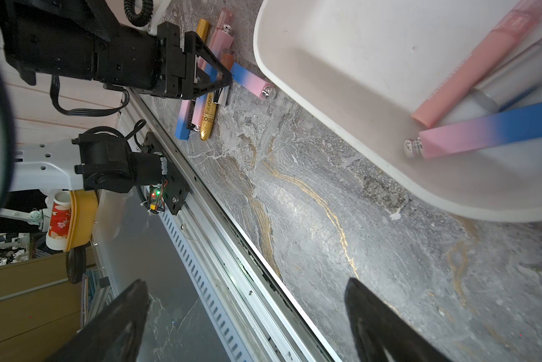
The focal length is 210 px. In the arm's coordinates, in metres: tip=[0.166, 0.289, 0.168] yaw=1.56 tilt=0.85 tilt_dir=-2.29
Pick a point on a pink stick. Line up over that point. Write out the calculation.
Pink stick: at (466, 71)
Going straight down, the gripper lands at: (349, 232)
Gap right in the picture ~ 0.084 m
Gap up in the picture ~ 0.120 m
Picture right, in the arm's axes = (cos(yaw), sin(yaw)) = (cos(1.56), sin(1.56)) = (0.011, 1.000)
Picture up, in the arm's axes = (-sin(yaw), cos(yaw)) = (-1.000, 0.011)
Move = gap right * picture right + gap up * picture up = 0.084 * (0.011, 1.000) + 0.120 * (-1.000, 0.011) = (-0.119, 0.085) m
New position = tip + move = (0.166, 0.289) + (-0.119, 0.085) = (0.047, 0.374) m
Length of the move = sqrt((-0.119)**2 + 0.085**2) = 0.146 m
Lined up before the move (within 0.02 m)? 0.146 >= 0.02, so no
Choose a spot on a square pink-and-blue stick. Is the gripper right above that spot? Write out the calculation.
Square pink-and-blue stick: at (491, 131)
Going straight down, the gripper lands at: (349, 232)
Gap right in the picture ~ 0.094 m
Gap up in the picture ~ 0.079 m
Picture right, in the arm's axes = (cos(yaw), sin(yaw)) = (cos(1.56), sin(1.56)) = (0.011, 1.000)
Picture up, in the arm's axes = (-sin(yaw), cos(yaw)) = (-1.000, 0.011)
Move = gap right * picture right + gap up * picture up = 0.094 * (0.011, 1.000) + 0.079 * (-1.000, 0.011) = (-0.078, 0.095) m
New position = tip + move = (0.166, 0.289) + (-0.078, 0.095) = (0.088, 0.384) m
Length of the move = sqrt((-0.078)**2 + 0.095**2) = 0.123 m
Lined up (within 0.02 m)? 0.123 >= 0.02, so no
